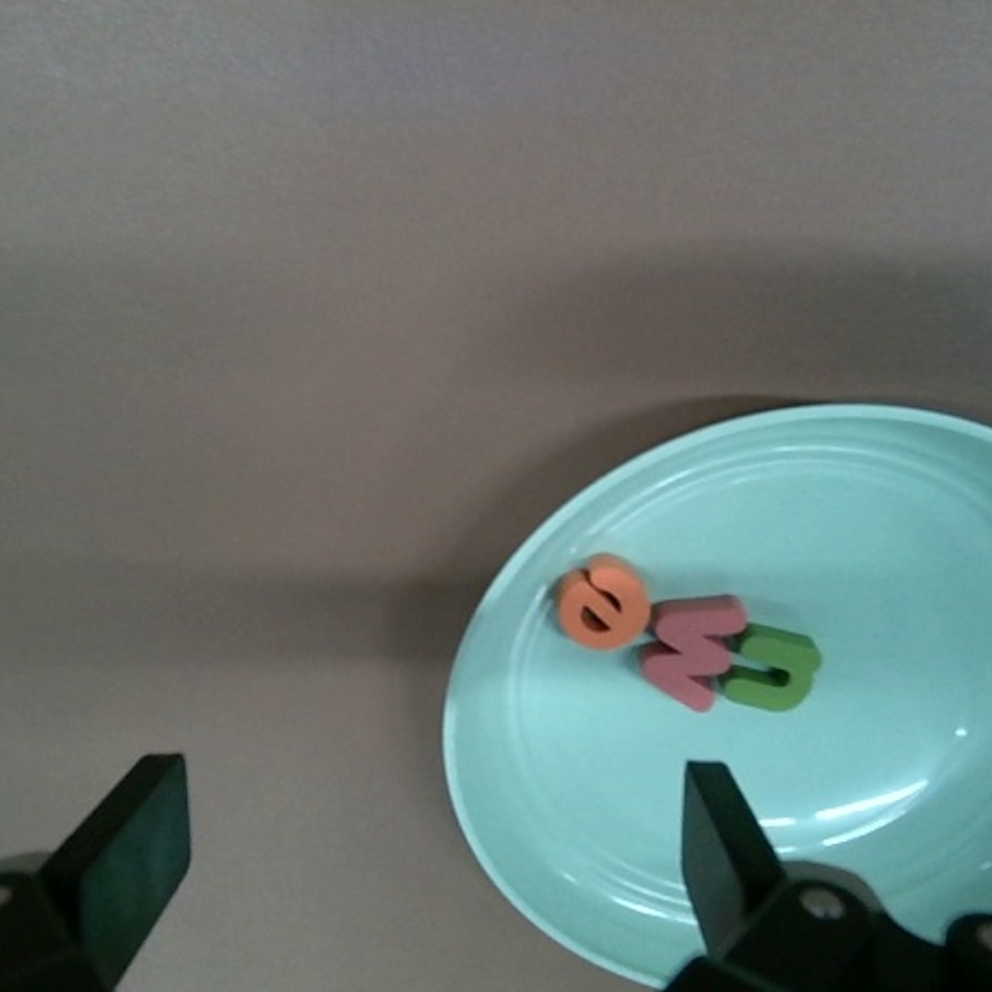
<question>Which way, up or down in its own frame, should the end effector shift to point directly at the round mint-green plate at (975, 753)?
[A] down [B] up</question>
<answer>A</answer>
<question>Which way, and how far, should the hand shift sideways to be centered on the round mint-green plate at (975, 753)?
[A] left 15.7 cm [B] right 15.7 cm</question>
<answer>B</answer>
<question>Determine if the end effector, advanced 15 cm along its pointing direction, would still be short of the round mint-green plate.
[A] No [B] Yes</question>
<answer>A</answer>
